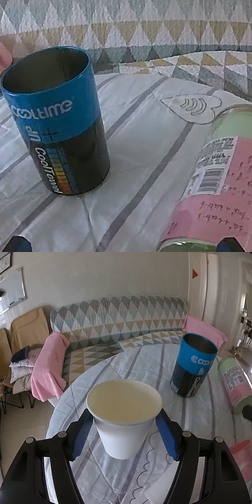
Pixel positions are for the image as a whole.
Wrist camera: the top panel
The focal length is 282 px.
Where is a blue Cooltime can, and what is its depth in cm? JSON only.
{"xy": [57, 125], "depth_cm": 17.9}
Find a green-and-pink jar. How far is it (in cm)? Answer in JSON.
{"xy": [228, 198], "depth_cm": 14.7}
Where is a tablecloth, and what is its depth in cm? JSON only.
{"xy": [127, 221], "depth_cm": 21.5}
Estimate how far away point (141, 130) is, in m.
0.285
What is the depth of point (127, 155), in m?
0.262
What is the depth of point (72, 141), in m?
0.193
